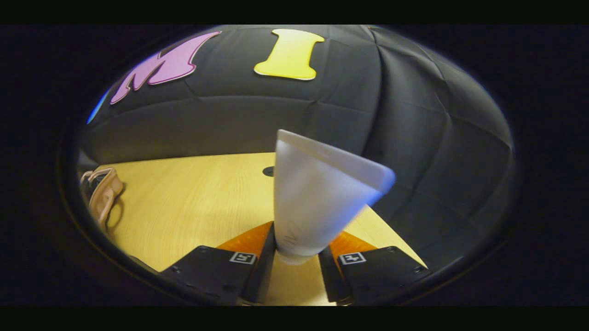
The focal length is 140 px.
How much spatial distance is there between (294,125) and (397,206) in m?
0.547

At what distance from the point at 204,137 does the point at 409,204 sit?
2.621 ft

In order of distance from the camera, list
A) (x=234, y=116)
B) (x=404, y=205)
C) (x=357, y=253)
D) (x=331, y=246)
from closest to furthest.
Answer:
(x=357, y=253), (x=331, y=246), (x=234, y=116), (x=404, y=205)

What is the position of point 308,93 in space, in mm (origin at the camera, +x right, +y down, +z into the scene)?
(41, -271, 329)

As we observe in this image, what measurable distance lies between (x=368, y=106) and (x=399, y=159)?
263 mm

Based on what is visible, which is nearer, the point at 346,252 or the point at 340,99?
the point at 346,252

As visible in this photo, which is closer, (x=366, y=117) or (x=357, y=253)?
(x=357, y=253)

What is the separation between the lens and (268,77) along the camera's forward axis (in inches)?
10.28

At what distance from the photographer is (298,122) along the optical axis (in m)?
0.399

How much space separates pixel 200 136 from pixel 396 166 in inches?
27.57

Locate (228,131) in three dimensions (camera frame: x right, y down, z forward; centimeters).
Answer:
(-19.3, -14.7, 34.8)

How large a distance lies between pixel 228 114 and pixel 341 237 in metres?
0.392

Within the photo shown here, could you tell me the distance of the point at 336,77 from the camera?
297 millimetres

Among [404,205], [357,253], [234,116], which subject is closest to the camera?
[357,253]

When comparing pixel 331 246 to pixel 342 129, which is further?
pixel 342 129

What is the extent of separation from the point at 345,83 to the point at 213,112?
411mm

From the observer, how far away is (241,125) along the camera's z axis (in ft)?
1.145

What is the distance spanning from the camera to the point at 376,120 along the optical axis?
460 mm

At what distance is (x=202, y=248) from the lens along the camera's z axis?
65 millimetres

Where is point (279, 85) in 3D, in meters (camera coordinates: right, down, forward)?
(-0.041, -0.277, 0.289)

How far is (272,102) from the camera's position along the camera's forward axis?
325 mm

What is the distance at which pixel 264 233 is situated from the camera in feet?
0.373

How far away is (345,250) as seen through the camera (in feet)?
0.267
